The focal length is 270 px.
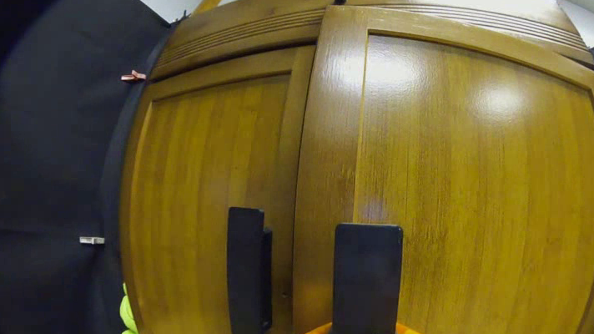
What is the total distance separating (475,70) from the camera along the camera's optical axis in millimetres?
173

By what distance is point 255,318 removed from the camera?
0.182m

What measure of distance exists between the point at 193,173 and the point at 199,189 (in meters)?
0.021

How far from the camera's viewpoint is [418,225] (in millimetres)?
160

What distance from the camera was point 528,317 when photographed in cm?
11.7

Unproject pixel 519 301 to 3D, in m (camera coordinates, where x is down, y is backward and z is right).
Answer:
(0.112, -0.125, 0.164)

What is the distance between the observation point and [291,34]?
0.858ft

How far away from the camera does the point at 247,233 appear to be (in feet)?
0.642

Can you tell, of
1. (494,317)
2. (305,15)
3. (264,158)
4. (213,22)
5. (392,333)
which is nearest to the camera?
(392,333)

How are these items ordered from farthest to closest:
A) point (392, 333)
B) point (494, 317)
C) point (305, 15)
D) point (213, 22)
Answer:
point (213, 22)
point (305, 15)
point (494, 317)
point (392, 333)

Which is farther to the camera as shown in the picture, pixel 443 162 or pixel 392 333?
pixel 443 162

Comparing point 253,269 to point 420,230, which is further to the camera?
point 253,269

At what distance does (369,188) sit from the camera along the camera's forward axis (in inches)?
6.73

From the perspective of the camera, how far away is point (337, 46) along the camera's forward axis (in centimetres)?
19.2

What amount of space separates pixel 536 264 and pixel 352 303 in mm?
157

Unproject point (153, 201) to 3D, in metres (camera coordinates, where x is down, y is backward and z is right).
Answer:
(0.038, -0.284, -0.173)

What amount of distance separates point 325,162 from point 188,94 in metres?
0.220

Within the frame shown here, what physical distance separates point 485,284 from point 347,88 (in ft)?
0.632

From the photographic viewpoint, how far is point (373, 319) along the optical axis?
9.8 cm

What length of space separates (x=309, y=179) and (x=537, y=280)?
199 millimetres

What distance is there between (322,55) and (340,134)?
0.078 meters

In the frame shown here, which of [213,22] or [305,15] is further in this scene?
[213,22]

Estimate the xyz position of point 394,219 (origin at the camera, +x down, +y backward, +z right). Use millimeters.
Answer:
(38, -163, 63)
